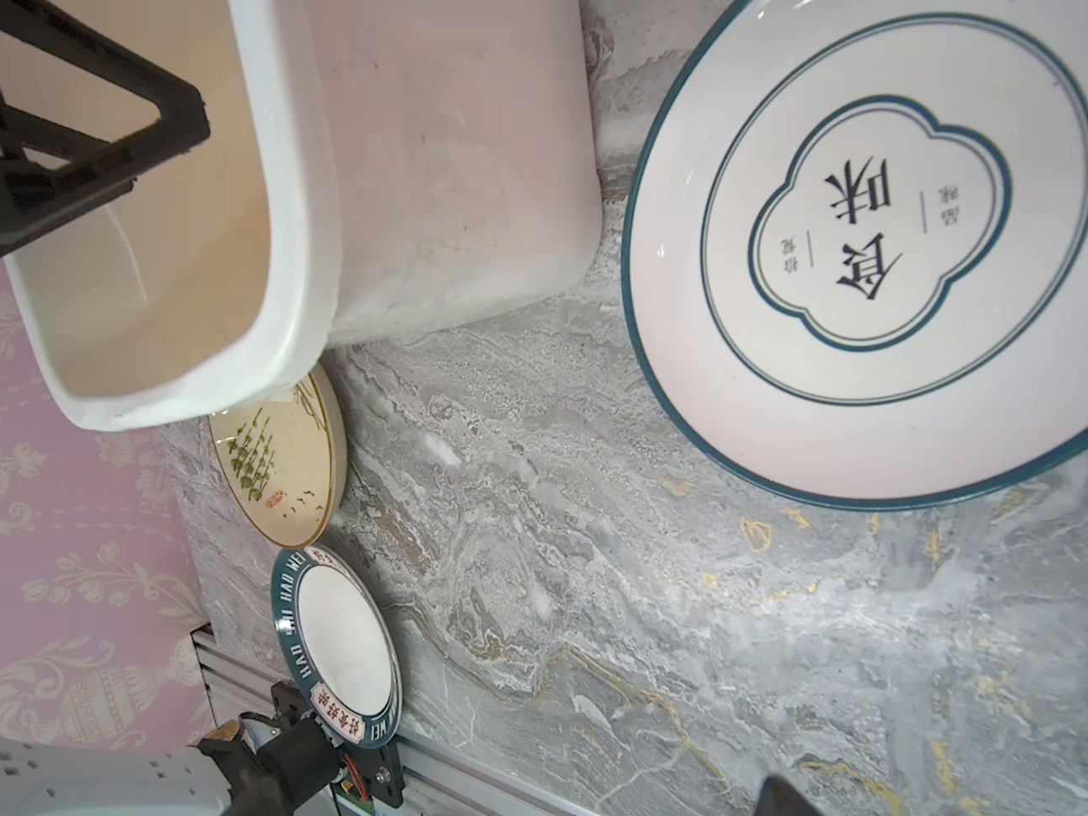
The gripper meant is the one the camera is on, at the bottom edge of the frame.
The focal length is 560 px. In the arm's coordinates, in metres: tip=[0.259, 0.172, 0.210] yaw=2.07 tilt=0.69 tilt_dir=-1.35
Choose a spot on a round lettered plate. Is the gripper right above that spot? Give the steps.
Round lettered plate: at (953, 206)
Where the gripper would land: (794, 499)
Gap right in the picture ~ 0.037 m
Gap up in the picture ~ 0.105 m
Picture right, in the arm's axes = (cos(yaw), sin(yaw)) = (cos(2.07), sin(2.07)) = (-0.479, 0.878)
Picture up, in the arm's axes = (-sin(yaw), cos(yaw)) = (-0.878, -0.479)
Move = gap right * picture right + gap up * picture up = 0.037 * (-0.479, 0.878) + 0.105 * (-0.878, -0.479) = (-0.110, -0.018) m
New position = tip + move = (0.259, 0.172) + (-0.110, -0.018) = (0.149, 0.154) m
Length of the move = sqrt((-0.110)**2 + (-0.018)**2) = 0.111 m
Lined up (within 0.02 m)? 0.111 >= 0.02, so no
